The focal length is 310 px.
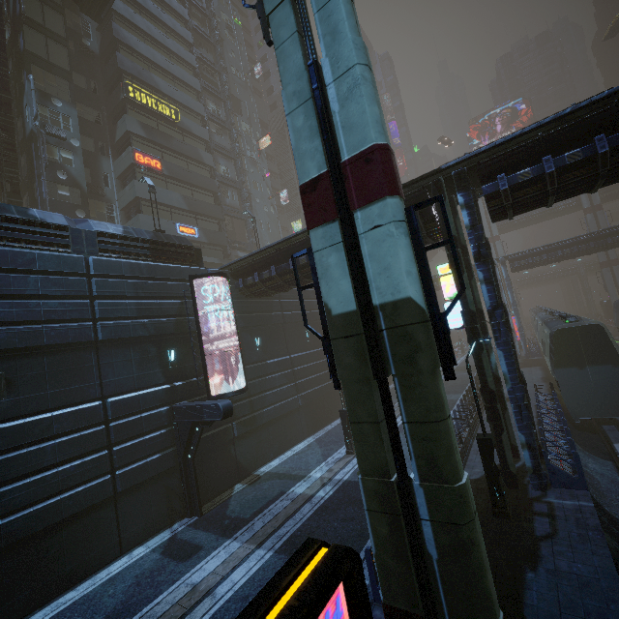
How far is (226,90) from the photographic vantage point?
39.9 m

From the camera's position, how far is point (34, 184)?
22188 millimetres

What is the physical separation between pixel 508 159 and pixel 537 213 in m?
55.3

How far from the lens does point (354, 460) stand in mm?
16500

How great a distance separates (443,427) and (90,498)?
12752mm

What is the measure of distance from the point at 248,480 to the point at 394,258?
15.6 m

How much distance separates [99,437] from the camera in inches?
468

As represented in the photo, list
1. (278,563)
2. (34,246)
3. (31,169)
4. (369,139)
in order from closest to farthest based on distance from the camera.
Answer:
1. (369,139)
2. (278,563)
3. (34,246)
4. (31,169)

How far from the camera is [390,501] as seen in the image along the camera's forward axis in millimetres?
6145

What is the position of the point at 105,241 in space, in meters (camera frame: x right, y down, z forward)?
(-9.31, -3.12, 14.16)

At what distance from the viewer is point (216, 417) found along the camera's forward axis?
1255 cm

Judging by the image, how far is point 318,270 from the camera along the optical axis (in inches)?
274

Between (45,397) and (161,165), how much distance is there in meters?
24.0

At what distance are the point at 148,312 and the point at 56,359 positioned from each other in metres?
3.90

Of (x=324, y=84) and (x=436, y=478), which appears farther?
(x=324, y=84)

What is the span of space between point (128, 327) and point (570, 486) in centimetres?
1798

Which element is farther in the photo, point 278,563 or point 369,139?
point 278,563

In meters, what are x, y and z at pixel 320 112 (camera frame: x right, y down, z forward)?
(0.24, -4.25, 6.68)

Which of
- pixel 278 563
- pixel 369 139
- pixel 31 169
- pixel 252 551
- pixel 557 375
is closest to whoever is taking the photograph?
pixel 369 139

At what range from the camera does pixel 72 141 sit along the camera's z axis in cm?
2389

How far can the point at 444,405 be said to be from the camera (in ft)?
18.9

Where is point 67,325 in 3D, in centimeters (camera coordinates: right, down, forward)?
(-927, 61, 1184)

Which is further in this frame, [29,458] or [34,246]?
[34,246]
